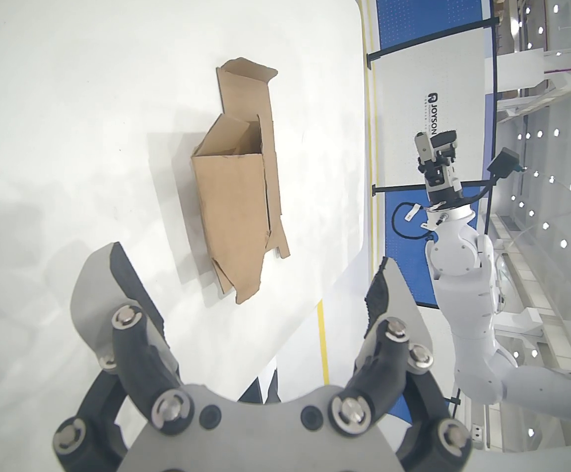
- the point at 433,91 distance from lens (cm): 247.1
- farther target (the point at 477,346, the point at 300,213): point at 477,346
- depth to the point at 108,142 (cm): 14.7
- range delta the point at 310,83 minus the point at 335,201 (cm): -13.1
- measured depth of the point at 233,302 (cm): 26.3
